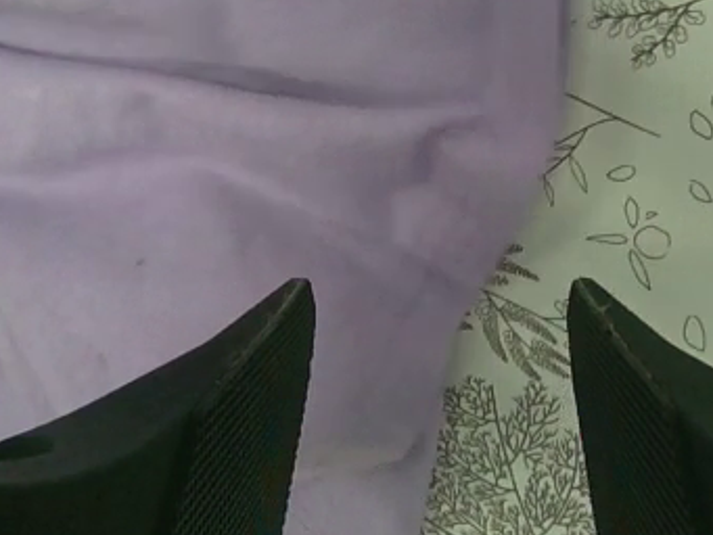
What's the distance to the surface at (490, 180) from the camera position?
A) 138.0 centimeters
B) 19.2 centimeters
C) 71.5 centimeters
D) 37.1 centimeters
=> B
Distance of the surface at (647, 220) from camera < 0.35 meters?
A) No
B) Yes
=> B
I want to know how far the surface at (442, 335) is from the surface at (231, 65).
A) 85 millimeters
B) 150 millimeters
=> A
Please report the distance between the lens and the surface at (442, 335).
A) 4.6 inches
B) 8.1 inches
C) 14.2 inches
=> B
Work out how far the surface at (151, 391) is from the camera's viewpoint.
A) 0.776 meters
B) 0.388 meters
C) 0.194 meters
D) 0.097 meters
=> D
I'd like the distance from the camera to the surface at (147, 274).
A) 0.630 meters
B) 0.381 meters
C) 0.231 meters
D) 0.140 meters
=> C
